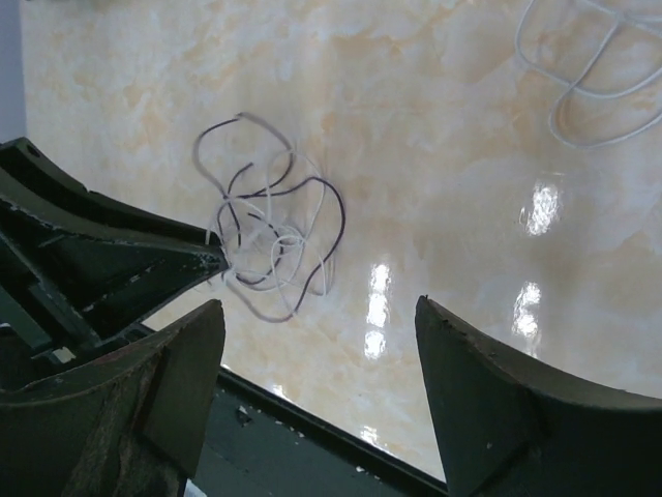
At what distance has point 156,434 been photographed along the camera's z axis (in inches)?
3.51

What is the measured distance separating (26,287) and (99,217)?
5.1 cm

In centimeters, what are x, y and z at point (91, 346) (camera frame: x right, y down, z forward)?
(-12.4, 4.9, 20.8)

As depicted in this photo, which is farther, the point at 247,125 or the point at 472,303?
the point at 247,125

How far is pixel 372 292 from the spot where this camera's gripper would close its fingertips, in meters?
0.112

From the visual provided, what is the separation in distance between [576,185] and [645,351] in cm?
7.8

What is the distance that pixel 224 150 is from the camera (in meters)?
0.332

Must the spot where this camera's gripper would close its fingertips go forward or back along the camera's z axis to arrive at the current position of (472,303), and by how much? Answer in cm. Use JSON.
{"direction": "forward", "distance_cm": 7.0}

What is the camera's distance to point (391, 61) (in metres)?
0.234

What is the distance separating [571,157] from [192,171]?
295 mm

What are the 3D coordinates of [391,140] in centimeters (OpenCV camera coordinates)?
(3.6, -6.6, 23.9)

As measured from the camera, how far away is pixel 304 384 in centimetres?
30.2

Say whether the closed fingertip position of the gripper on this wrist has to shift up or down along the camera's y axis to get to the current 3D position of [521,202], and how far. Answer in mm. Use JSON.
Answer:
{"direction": "up", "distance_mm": 45}

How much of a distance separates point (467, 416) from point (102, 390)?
0.260 feet

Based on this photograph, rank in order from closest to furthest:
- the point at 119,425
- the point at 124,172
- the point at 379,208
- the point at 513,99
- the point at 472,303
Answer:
the point at 119,425 < the point at 513,99 < the point at 472,303 < the point at 379,208 < the point at 124,172

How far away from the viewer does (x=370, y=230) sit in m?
0.254

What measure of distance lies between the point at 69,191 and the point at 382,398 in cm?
21.8

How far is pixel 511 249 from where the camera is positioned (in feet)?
0.669

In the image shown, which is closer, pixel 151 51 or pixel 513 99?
pixel 513 99

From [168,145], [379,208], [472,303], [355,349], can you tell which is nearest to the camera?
[472,303]

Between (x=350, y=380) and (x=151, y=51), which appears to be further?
(x=151, y=51)

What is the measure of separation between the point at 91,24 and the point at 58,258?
0.392 m

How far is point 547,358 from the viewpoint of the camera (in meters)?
0.198

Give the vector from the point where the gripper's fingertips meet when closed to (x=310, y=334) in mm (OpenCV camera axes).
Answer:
(-11, 40, 144)

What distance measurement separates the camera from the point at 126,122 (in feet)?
1.395

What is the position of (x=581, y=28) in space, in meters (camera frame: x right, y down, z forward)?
(0.111, -0.099, 0.177)

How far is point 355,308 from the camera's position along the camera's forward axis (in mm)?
267
